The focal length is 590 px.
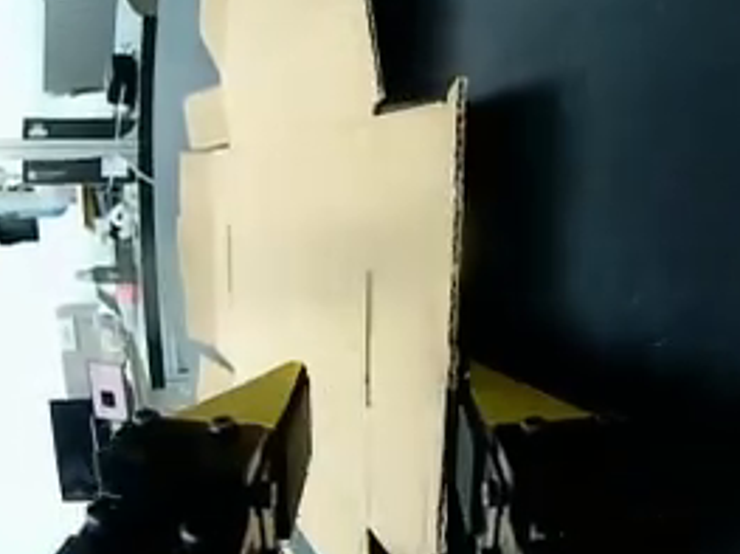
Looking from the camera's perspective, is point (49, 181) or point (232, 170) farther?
point (49, 181)

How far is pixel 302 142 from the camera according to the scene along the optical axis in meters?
0.218

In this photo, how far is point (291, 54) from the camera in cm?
22.2

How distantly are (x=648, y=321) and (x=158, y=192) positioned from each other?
710mm

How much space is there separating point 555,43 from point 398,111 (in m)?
0.056

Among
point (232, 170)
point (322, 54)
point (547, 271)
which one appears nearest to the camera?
point (547, 271)

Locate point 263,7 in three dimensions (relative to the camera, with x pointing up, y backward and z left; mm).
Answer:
(125, -255, 52)

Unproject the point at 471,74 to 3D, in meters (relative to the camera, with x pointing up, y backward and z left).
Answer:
(0.045, -0.126, -0.023)

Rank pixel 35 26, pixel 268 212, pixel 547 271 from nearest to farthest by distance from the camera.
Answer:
pixel 547 271, pixel 268 212, pixel 35 26

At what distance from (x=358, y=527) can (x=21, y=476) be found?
3737 millimetres

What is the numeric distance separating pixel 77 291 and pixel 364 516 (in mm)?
3381

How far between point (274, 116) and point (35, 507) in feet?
12.530

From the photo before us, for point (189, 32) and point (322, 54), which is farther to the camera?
point (189, 32)

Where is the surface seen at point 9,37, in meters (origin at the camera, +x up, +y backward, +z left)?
(1.214, -2.648, 2.022)

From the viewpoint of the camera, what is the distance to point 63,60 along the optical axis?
273.1 centimetres

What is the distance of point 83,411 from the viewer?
121.79 inches

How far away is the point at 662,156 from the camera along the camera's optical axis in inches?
3.27

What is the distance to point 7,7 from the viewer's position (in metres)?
2.603

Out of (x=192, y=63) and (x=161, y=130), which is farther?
(x=161, y=130)

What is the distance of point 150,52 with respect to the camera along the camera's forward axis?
1.350 metres

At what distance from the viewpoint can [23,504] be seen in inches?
119.84

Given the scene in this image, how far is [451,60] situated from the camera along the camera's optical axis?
0.132 m
